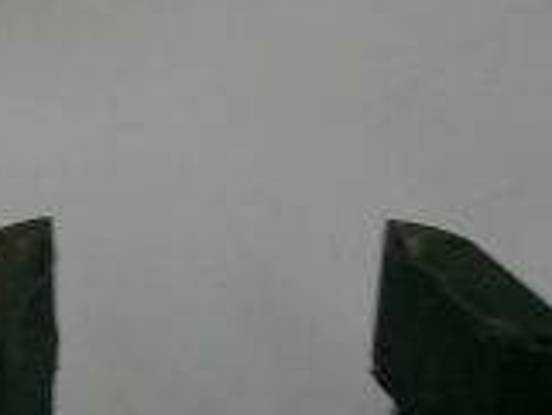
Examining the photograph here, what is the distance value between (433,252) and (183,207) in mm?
107

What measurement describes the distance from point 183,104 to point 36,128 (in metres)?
0.043

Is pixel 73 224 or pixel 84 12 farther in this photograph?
pixel 84 12

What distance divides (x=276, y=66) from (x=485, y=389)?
17.0 cm

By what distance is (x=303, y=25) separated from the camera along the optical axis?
250 mm

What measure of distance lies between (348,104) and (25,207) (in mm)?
99

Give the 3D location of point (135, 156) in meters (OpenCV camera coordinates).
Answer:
(-0.039, -0.014, 0.200)

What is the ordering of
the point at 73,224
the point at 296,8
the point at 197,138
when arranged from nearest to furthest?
the point at 73,224, the point at 197,138, the point at 296,8

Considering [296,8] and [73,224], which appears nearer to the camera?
[73,224]

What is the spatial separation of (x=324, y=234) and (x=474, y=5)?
0.404 ft

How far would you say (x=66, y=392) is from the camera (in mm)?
152

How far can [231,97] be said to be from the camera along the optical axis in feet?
0.725

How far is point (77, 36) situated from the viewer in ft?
0.752

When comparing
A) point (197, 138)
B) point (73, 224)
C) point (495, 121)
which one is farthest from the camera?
point (495, 121)

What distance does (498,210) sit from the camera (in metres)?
0.208

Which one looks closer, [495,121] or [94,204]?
[94,204]

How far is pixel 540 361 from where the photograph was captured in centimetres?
7.4

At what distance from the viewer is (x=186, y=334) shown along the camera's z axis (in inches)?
6.54

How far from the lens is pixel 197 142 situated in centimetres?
20.7

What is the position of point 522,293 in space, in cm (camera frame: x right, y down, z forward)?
(2.6, 0.9, 8.4)

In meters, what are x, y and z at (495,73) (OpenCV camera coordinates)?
(0.067, -0.041, 0.247)

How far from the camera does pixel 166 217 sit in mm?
187

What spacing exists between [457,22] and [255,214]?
11.5cm
